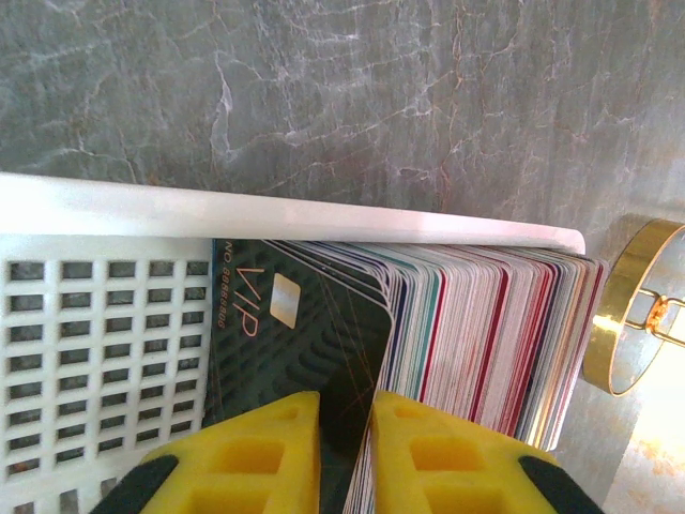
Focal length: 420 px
To reach the white tray located at (96, 321) from the image centre, should the gripper move away from or towards the image's right edge?
Away from

Cutting the print down the middle and keeping only the left piece, would you still have most of the white tray located at (96, 321)?
Yes

A curtain drawn sideways across the camera's view hides the black card located at (300, 343) sooner than the credit cards located at (482, 321). Was it drawn from the left or right?
Left

